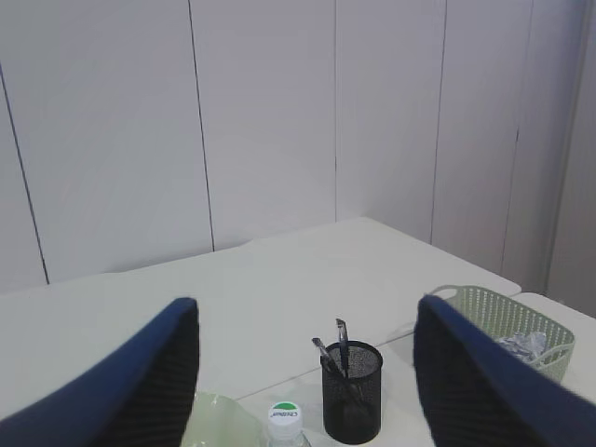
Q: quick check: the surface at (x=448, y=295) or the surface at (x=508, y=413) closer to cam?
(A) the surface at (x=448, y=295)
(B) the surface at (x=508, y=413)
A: (B) the surface at (x=508, y=413)
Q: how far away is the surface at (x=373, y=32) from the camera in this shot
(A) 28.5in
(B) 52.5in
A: (B) 52.5in
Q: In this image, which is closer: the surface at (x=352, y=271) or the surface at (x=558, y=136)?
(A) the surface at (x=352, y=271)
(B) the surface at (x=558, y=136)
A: (A) the surface at (x=352, y=271)
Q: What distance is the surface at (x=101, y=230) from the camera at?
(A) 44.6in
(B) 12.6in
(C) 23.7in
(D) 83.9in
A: (A) 44.6in
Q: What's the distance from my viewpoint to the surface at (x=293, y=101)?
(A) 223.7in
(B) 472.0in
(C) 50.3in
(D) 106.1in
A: (C) 50.3in
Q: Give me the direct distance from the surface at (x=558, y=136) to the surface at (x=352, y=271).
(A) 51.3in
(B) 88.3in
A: (A) 51.3in
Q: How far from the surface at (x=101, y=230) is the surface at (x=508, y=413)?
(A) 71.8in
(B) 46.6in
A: (B) 46.6in
